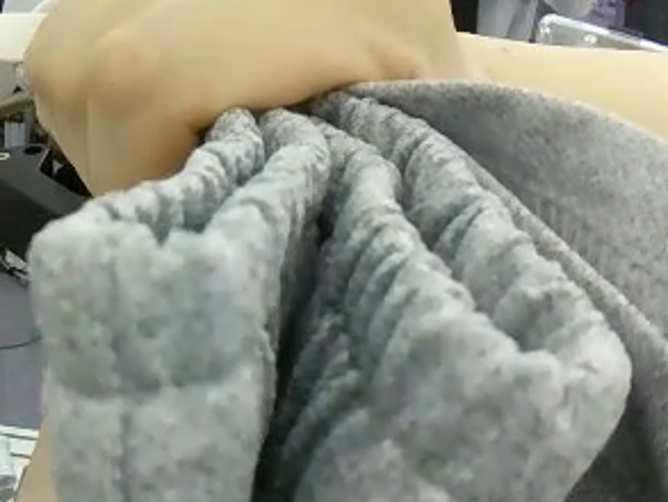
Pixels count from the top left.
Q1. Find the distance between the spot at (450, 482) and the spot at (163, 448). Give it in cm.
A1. 2.5cm

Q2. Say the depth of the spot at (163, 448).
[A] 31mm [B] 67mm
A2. [B] 67mm

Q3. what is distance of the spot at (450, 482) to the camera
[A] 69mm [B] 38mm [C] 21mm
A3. [A] 69mm

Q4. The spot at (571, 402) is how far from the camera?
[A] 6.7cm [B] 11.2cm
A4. [A] 6.7cm

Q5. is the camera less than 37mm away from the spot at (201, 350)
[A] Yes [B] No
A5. [B] No

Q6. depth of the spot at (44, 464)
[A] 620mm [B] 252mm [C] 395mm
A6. [A] 620mm

